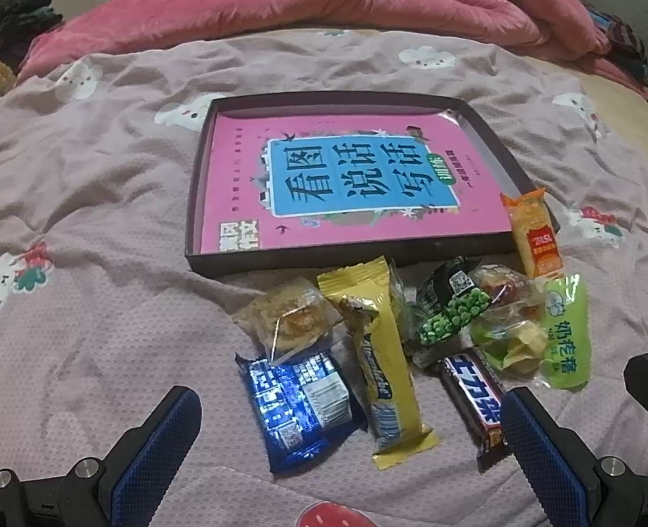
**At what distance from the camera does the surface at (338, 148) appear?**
35.1 centimetres

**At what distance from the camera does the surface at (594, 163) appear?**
37.5 centimetres

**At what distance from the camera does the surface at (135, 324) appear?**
21.0 centimetres

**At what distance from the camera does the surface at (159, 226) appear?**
27.3 centimetres

